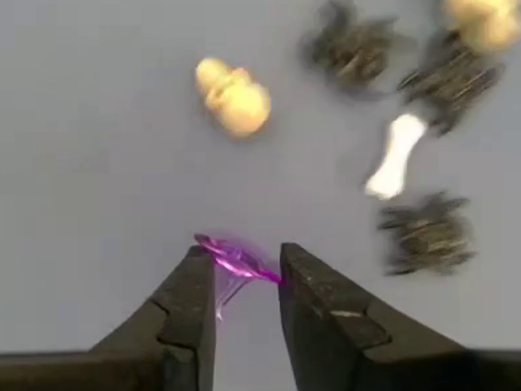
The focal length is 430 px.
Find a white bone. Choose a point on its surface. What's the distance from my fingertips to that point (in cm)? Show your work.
Where the fingertips would meet: at (246, 271), depth ≈ 10.9 cm
White bone: at (407, 129), depth ≈ 13.3 cm
Ahead = object depth - fingertip depth = 13.3 - 10.9 = 2.4 cm
Right of the fingertips ≈ 5.2 cm
Down from the fingertips ≈ -4.0 cm
Distance = √(ahead² + right² + down²) = √(2.4² + 5.2² + (-4.0)²) = 7.0 cm
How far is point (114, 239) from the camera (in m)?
0.133
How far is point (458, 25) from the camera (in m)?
0.133
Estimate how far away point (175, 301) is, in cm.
7.4
